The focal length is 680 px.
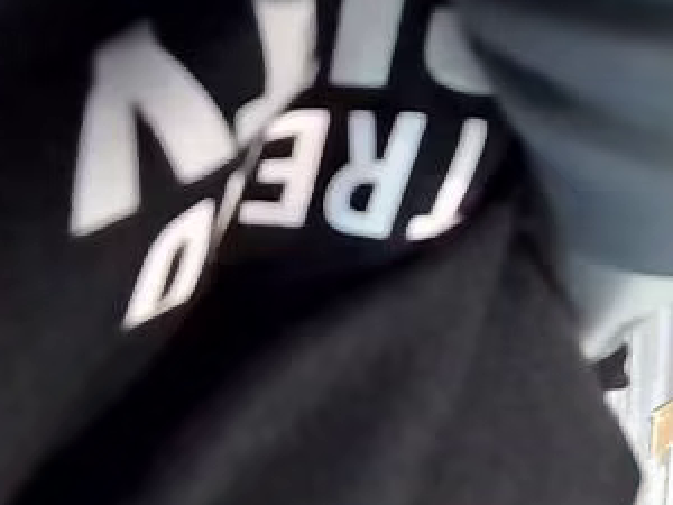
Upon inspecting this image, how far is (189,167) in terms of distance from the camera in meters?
0.08

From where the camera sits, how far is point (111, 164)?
0.247ft

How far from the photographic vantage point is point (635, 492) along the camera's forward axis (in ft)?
0.46

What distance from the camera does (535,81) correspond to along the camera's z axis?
2.60 inches

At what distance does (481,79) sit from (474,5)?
0.057ft

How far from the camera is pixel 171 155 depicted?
0.256 feet

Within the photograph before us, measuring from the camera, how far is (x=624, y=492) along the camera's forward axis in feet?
0.44

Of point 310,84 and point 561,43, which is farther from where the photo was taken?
point 310,84

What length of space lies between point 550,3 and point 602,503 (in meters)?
0.10

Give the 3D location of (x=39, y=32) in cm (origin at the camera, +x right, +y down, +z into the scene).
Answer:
(-3.4, -2.5, 7.5)

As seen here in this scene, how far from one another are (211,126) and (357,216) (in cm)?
2.5

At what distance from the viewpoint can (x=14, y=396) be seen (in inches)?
3.00

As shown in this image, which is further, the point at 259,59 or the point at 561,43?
the point at 259,59

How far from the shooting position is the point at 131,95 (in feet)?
0.24

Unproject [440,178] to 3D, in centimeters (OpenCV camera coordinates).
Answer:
(1.3, -1.0, 8.6)

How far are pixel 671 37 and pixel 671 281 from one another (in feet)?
0.13

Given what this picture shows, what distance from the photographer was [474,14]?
61 mm

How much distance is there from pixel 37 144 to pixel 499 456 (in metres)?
0.08

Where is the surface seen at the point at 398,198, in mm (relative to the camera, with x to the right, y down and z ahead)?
(8, -7, 92)

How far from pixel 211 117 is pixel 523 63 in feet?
0.12
